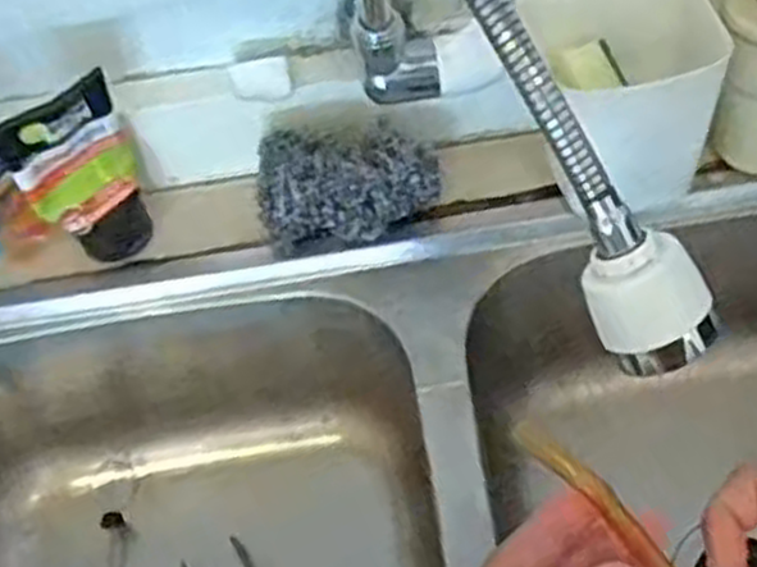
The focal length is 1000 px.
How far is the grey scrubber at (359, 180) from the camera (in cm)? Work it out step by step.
Edge pixels: (256, 188), (441, 188)
Real size ≈ 12.3 cm
Apparent size = 441 - 256 = 185 px
Depth = focal length × real size / apparent size = 1000 × 12.3 / 185 = 66.5 cm
